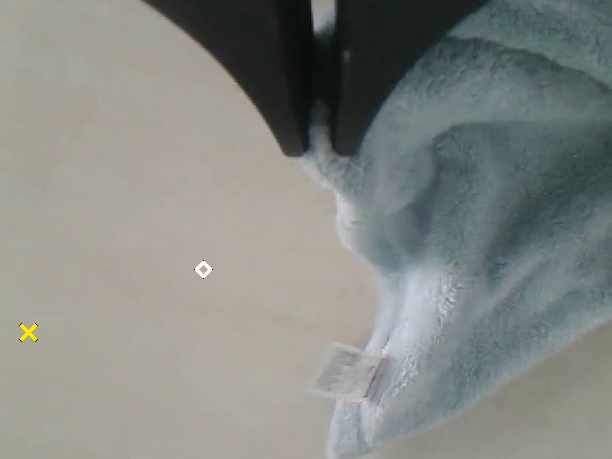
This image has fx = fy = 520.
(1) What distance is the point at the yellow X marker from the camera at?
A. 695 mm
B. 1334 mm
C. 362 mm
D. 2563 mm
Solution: C
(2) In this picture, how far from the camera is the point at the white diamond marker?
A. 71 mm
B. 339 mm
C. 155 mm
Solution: B
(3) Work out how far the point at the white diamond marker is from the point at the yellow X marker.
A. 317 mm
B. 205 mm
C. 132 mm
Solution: C
